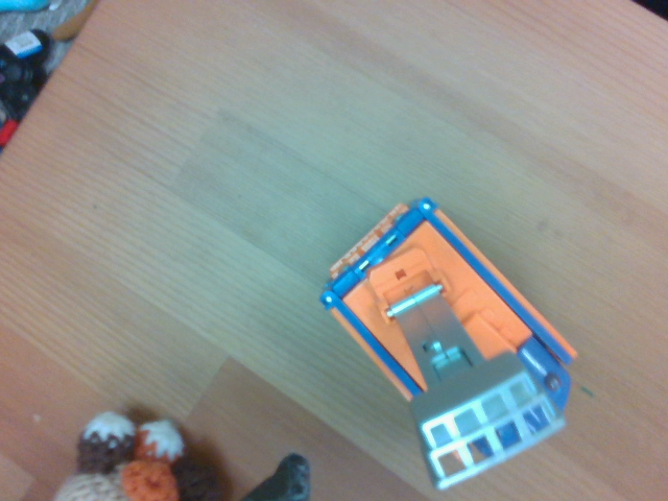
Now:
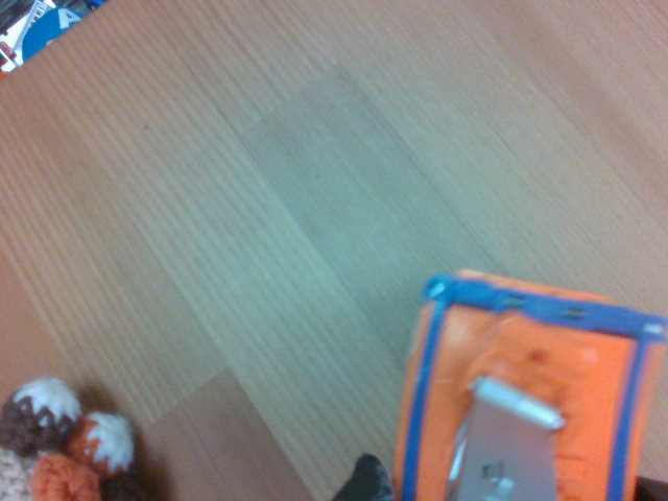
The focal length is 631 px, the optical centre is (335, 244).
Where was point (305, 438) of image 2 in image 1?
[301, 382]
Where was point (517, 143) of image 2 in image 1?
[369, 122]
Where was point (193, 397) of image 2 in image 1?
[211, 386]
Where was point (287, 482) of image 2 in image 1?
[300, 416]
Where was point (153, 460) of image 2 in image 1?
[199, 440]
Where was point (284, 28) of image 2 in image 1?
[170, 95]
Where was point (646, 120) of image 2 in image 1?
[449, 76]
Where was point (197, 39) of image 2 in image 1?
[106, 125]
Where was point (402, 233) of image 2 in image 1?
[314, 214]
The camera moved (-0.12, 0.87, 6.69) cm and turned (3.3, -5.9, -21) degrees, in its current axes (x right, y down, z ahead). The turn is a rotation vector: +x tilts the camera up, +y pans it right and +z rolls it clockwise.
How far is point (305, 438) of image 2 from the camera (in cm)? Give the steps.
Match in image 1: (301, 382)
Lens distortion: small
Without the rotation = (301, 382) rotated by (-3.3, 5.9, 21) degrees = (310, 409)
Shift in y = 409 - 438 = -29 px
Pixels from centre = 409 - 244 = 165 px
Depth = (focal length × move down - pixels from centre × move ahead) / shift = (631 × 0.87 - 165 × 6.69) / (-29) = (548.97 - 1103.85) / (-29) = -554.88 / (-29) = 19.1 cm
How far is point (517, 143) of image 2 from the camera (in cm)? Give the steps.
Match in image 1: (369, 122)
Lens distortion: small
Without the rotation = (369, 122) rotated by (-3.3, 5.9, 21) degrees = (468, 189)
Shift in x = 468 - 517 = -49 px
Pixels from centre = 468 - 335 = 133 px
Depth = (focal length × move right - pixels from centre × move ahead) / shift = (631 × (-0.12) - 133 × 6.69) / (-49) = (-75.72 - 889.77) / (-49) = -965.49 / (-49) = 19.7 cm
